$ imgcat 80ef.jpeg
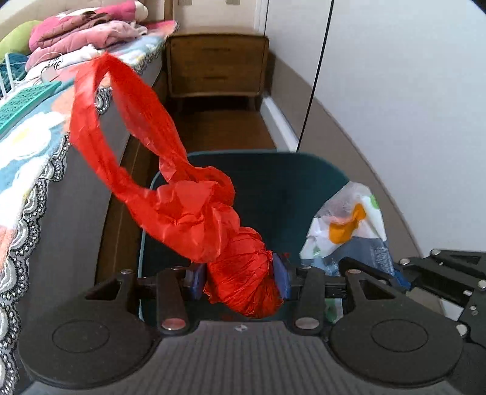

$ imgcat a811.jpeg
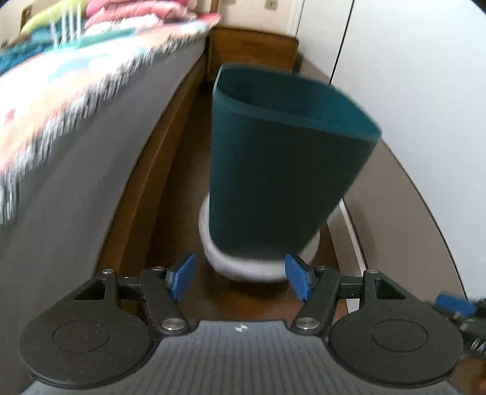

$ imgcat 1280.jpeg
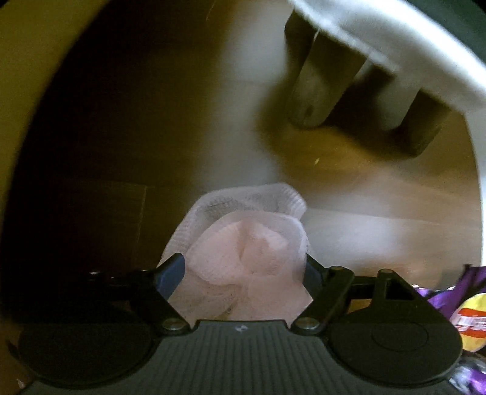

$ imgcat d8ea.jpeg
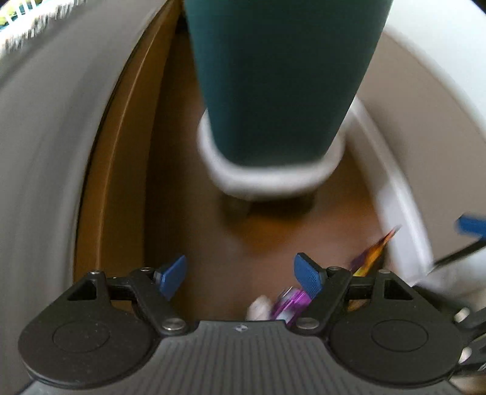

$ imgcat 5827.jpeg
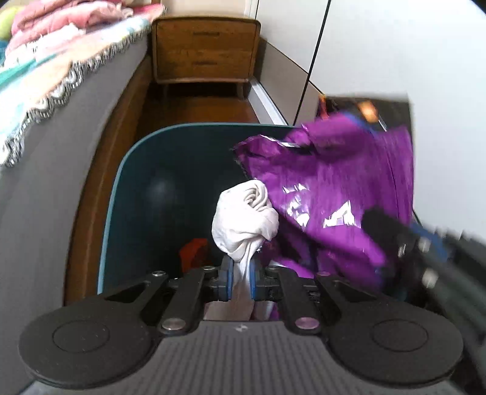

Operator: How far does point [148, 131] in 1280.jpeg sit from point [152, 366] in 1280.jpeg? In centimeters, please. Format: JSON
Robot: {"result_cm": 25.2}
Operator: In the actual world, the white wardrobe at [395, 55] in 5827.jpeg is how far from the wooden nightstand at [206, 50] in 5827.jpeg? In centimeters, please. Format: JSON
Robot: {"result_cm": 84.9}
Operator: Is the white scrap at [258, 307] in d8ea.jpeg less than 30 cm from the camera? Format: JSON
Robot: {"result": false}
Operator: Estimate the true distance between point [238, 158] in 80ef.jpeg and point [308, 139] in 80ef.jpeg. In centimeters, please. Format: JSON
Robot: {"result_cm": 53.0}
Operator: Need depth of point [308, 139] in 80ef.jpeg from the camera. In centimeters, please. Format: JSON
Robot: {"result_cm": 71.0}
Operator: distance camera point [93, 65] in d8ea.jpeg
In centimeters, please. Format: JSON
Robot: {"result_cm": 19.5}
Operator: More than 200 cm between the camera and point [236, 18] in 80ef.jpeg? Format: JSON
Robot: {"result": false}
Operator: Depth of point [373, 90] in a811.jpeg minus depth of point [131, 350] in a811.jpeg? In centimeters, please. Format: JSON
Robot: {"result_cm": 43.9}
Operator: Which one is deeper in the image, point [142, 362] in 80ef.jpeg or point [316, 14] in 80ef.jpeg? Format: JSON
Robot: {"result": "point [316, 14] in 80ef.jpeg"}
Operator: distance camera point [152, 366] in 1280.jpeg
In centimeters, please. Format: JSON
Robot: {"result_cm": 3.9}
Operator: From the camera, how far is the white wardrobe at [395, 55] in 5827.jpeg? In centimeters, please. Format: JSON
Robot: {"result_cm": 26.8}
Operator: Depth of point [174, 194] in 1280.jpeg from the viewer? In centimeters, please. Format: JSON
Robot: {"result_cm": 23.2}
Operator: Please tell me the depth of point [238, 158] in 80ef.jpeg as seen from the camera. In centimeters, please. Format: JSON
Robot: {"result_cm": 25.6}
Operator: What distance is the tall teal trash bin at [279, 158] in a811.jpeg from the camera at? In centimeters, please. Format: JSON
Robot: {"result_cm": 22.2}
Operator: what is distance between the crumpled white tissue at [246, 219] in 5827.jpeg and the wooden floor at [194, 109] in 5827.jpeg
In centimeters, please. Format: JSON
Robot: {"result_cm": 101.0}
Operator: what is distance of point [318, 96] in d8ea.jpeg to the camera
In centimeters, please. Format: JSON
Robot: {"result_cm": 22.3}
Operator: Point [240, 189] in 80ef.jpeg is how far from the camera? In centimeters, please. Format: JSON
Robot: {"result_cm": 29.0}
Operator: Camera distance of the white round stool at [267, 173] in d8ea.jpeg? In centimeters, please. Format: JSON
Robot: {"result_cm": 33.3}
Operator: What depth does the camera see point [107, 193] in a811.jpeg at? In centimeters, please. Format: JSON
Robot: {"result_cm": 26.8}
